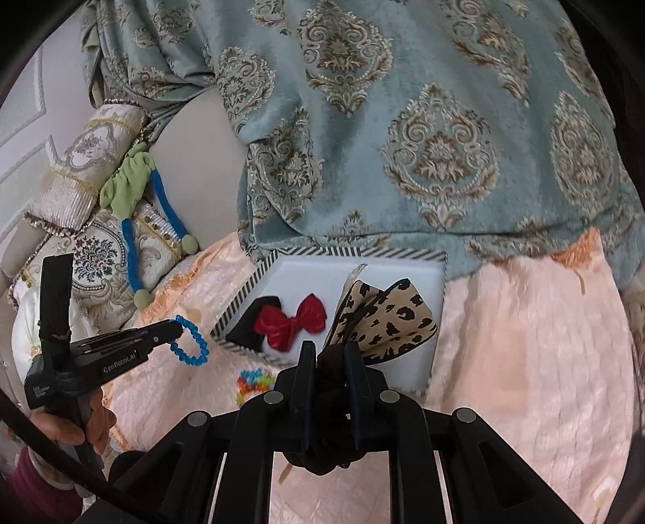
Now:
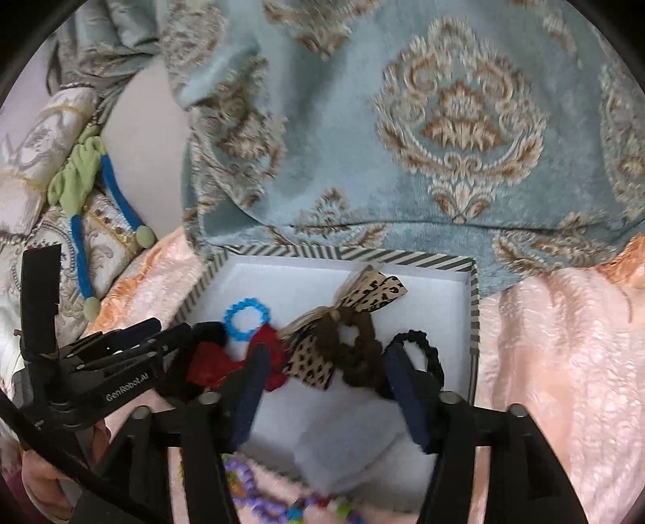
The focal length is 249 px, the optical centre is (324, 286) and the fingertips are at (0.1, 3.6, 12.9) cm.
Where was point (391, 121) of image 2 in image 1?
[393, 163]
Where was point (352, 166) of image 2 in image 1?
[368, 194]
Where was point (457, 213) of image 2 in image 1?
[439, 225]
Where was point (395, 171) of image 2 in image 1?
[397, 198]
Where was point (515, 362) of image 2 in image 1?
[474, 312]
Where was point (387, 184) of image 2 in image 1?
[392, 207]
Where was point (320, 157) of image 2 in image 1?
[346, 188]
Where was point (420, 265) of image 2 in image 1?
[413, 258]
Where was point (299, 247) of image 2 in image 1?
[332, 249]
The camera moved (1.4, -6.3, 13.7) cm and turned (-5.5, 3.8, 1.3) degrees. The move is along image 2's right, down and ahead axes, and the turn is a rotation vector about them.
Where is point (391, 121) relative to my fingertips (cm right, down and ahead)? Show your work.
Same point in image 1: (393, 163)
Lens distortion: too large to triangulate
Depth ≈ 23.9 cm
Right of the camera ≈ 7.8 cm
Down from the camera ≈ -19.5 cm
Offset = (right, down, depth) − fingertips = (7.8, -19.5, 23.9) − (0.1, 3.6, 12.9) = (7.7, -23.1, 11.0) cm
Between the fingers? no
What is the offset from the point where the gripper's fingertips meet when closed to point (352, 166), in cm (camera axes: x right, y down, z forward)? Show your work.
Same point in image 1: (368, 194)
Lens distortion: small
Without the rotation = (368, 194) rotated by (5.5, -3.8, -1.3) degrees = (350, 166)
Parallax in x = 350 − 352 = -2 px, too small to triangulate
Depth ≈ 28.8 cm
Right of the camera ≈ 3.5 cm
Down from the camera ≈ -15.2 cm
Offset = (right, down, depth) − fingertips = (3.5, -15.2, 28.8) − (0.1, 3.6, 12.9) = (3.4, -18.8, 15.9) cm
Between the fingers? no
